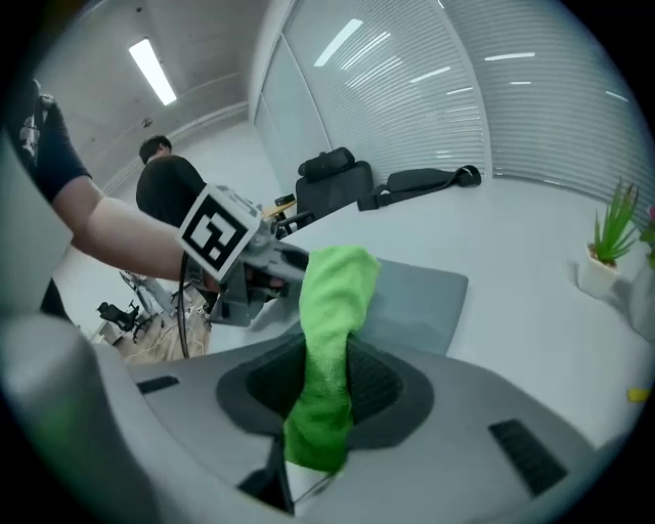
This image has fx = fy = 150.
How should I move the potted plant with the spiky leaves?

Hold it by its pot and keep it upright so the soil doesn't spill.

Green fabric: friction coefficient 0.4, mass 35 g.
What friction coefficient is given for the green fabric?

0.4

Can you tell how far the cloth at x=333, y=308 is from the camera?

Somewhere near 10.3 centimeters.

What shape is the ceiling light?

A long, thin rectangle.

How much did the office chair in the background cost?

The photo can't tell us what the chair cost.

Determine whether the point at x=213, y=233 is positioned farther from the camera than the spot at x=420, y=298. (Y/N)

N.

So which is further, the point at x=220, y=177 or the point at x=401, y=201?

The point at x=220, y=177 is farther.

